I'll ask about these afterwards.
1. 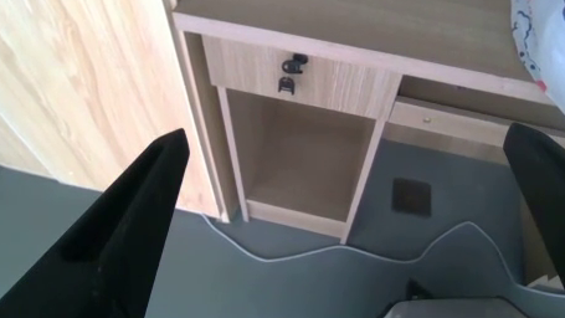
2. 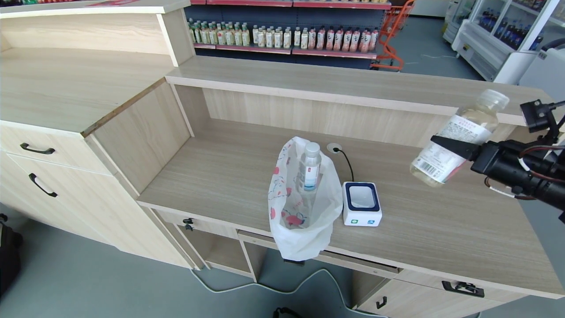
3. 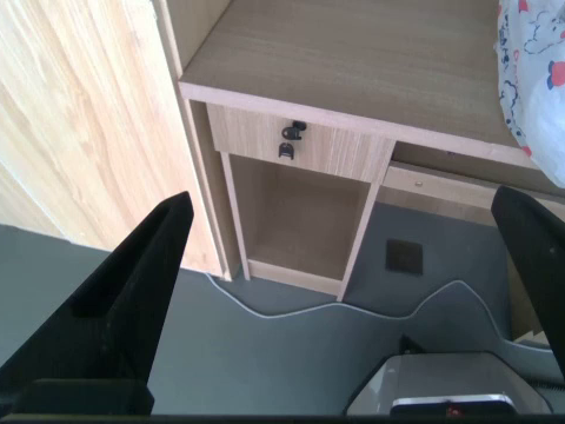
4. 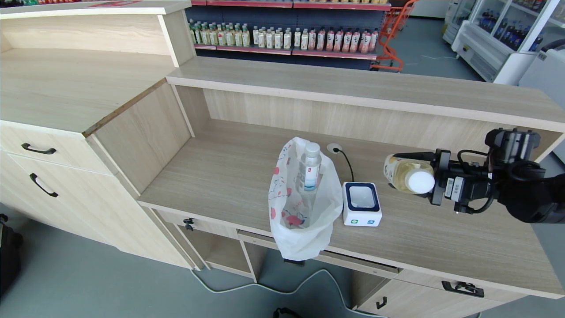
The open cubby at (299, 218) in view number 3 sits 107.8 cm from the camera.
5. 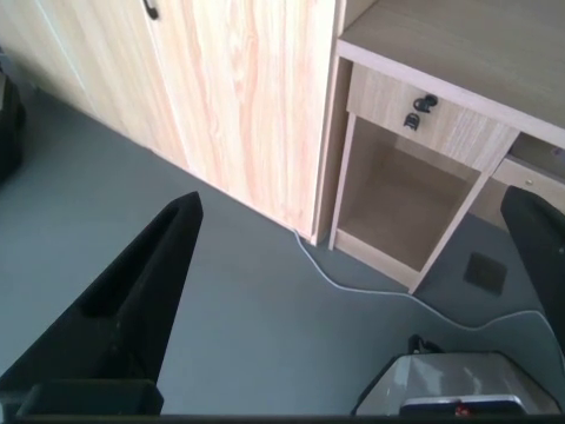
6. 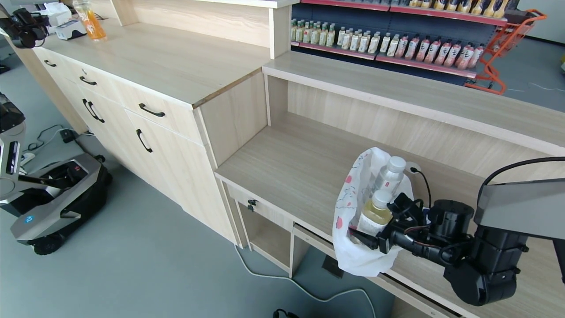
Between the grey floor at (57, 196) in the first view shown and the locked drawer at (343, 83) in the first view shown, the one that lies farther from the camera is the grey floor.
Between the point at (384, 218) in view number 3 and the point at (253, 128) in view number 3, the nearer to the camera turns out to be the point at (253, 128) in view number 3.
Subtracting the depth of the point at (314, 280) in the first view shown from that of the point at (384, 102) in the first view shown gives -43.8 cm.
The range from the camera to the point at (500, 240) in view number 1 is 108.5 cm.
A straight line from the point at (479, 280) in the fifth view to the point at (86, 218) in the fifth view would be 121.4 cm long.
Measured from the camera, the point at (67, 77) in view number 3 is 58.4 cm away.
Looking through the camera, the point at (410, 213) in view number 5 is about 108.6 cm away.
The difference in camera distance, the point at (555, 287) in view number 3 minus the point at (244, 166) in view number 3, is -68.2 cm.
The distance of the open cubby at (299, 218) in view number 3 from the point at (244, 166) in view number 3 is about 34.4 cm.
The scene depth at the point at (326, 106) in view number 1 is 62.6 cm.
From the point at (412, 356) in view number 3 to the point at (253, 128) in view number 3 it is 61.8 cm.
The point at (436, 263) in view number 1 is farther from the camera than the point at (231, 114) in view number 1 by 32.1 cm.
